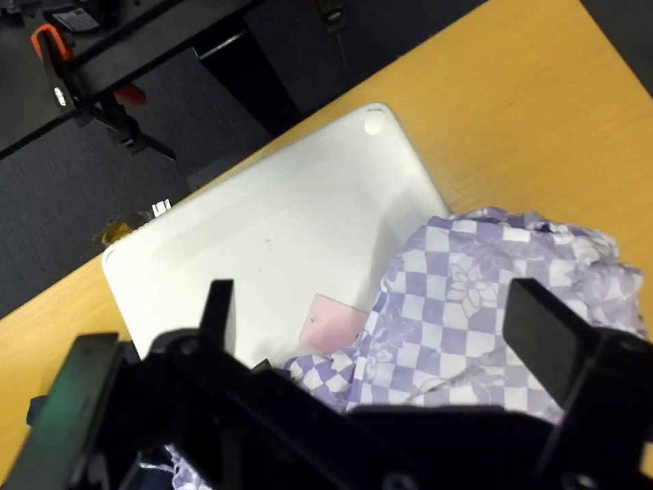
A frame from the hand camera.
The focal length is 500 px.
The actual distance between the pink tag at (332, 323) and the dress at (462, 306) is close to 11.2cm.
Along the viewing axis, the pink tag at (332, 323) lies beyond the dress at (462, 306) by 7.8cm.
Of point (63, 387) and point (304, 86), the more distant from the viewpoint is point (304, 86).
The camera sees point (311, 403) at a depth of 8.8cm.
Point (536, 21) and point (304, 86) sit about 86.8cm from each other.
